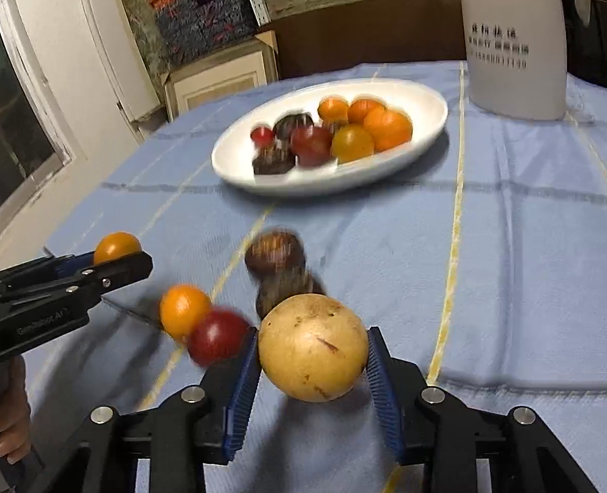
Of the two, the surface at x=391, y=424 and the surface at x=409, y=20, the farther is the surface at x=409, y=20.
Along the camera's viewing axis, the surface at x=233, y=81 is 1186 mm out.
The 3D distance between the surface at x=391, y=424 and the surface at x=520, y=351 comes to 105 mm.
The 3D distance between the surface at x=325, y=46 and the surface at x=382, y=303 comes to 1139 mm.
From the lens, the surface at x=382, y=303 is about 177 mm away.
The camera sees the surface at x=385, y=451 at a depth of 116 mm.
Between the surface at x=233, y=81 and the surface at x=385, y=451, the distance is 1373 mm.
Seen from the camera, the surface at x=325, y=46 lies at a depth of 1006 mm.
